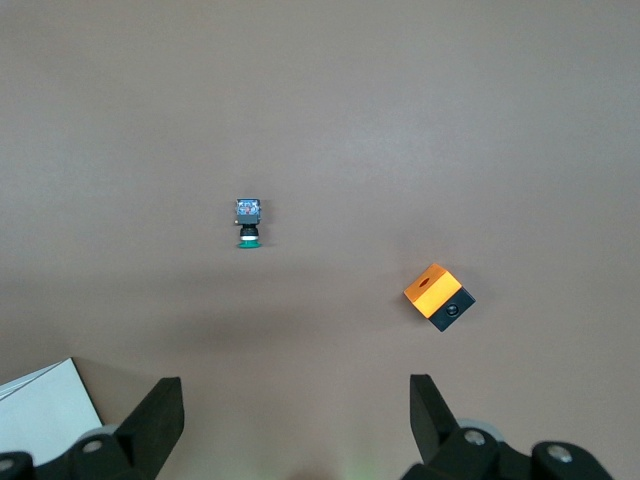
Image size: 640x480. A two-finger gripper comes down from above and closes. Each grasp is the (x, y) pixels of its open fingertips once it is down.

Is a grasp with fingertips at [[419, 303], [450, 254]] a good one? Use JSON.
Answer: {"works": false, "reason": "finger_hits_object"}

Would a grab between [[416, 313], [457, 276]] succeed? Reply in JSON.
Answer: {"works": true}

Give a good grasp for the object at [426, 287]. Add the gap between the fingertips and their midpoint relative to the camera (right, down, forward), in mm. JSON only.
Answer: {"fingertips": [[415, 313], [463, 280]], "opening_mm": 89, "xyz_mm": [183, 87, 604]}

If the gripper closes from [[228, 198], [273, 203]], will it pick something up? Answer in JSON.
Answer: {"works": true}

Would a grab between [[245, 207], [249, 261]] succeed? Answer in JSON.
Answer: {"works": false, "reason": "finger_hits_object"}

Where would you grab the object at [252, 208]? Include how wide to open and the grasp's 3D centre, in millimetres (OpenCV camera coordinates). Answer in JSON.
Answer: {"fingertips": [[233, 223], [267, 223]], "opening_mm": 56, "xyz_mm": [-118, -30, 635]}

